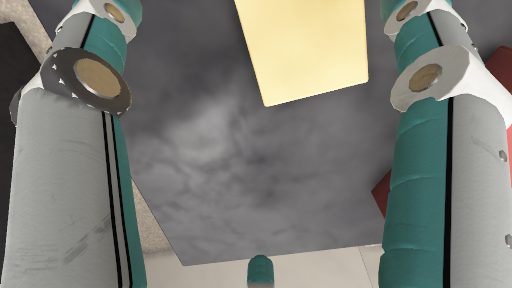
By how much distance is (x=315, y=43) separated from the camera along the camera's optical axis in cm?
13.9

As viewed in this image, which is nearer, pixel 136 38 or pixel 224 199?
pixel 136 38

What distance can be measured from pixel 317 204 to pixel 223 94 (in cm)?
11.7

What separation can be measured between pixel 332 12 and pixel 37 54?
0.843 metres

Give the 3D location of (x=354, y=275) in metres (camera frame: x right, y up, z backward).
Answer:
(0.325, -0.434, -0.895)

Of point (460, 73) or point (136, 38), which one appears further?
point (136, 38)

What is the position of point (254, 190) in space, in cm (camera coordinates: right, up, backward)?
(-0.1, -3.6, -21.1)

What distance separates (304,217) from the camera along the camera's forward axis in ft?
0.743

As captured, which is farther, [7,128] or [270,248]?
[7,128]

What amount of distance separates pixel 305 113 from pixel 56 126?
143 mm

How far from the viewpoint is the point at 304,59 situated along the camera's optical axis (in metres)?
0.144

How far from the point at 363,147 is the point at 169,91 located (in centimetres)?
13.4

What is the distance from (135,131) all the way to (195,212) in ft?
0.274

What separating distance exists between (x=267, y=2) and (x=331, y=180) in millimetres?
132

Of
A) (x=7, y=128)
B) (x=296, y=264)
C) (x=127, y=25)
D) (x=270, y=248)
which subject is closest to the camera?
(x=127, y=25)

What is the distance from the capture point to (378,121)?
177 mm

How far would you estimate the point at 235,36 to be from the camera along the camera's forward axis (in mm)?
149

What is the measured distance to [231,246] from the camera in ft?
0.814

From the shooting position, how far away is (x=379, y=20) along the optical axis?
0.144 meters

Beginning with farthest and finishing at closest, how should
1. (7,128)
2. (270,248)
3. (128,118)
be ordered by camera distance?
(7,128)
(270,248)
(128,118)

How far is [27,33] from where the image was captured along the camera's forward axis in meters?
0.671

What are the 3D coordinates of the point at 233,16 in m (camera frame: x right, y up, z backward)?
(-0.012, 0.068, -0.144)

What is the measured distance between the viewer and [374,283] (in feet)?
2.826
